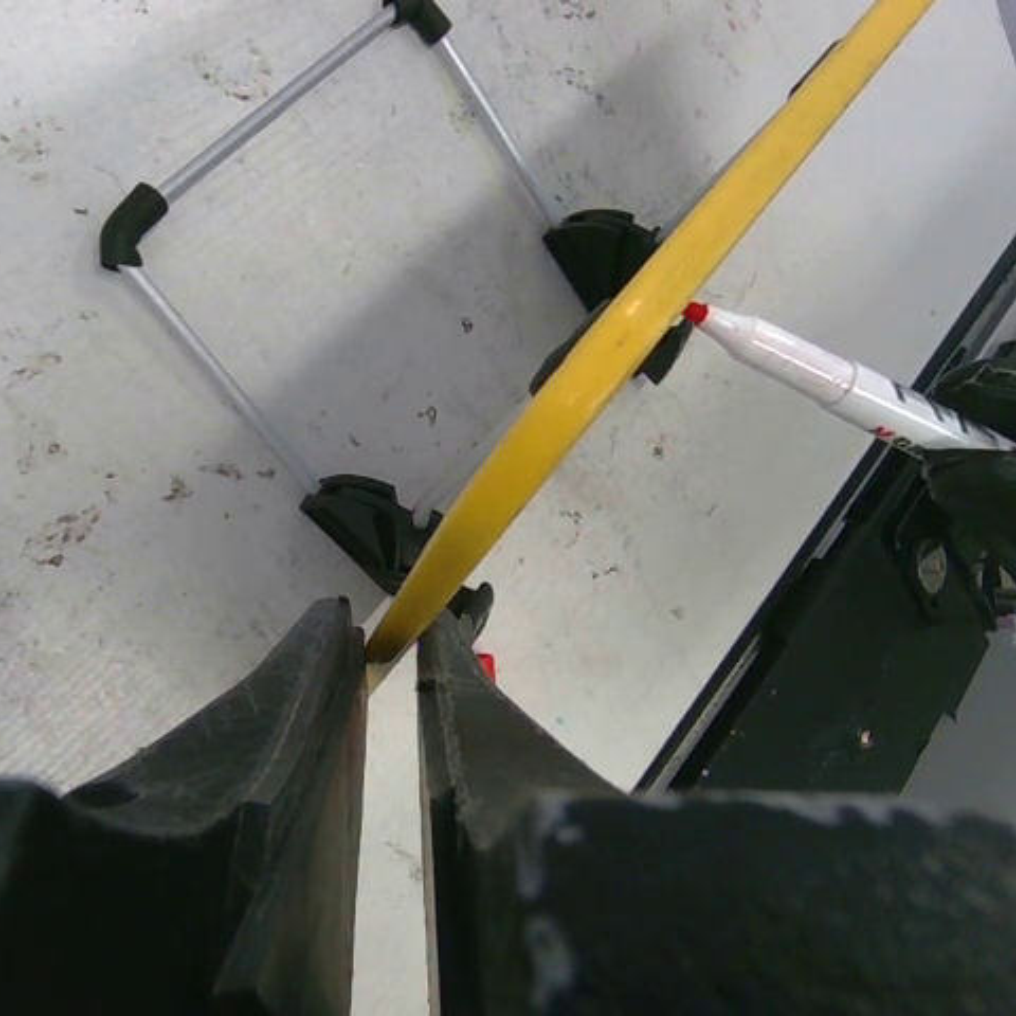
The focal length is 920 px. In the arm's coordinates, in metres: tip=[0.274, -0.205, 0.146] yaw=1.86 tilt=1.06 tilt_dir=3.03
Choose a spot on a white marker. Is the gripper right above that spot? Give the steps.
White marker: pixel (843, 386)
Where the gripper would land: (130, 595)
Offset right in the image ≈ 0.068 m
Offset up in the image ≈ 0.040 m
Image right, in the arm's axes = (cos(yaw), sin(yaw)) = (cos(1.86), sin(1.86)) = (-0.285, 0.958)
Image up, in the arm's axes = (-sin(yaw), cos(yaw)) = (-0.958, -0.285)
Move = offset right × image right + offset up × image up = 0.068 × (-0.285, 0.958) + 0.040 × (-0.958, -0.285) = (-0.058, 0.054) m
New position = tip + move = (0.274, -0.205) + (-0.058, 0.054) = (0.216, -0.151) m
Length of the move = √((-0.058)² + 0.054²) = 0.079 m
Lined up (within 0.02 m)? 0.079 ≥ 0.02, so no
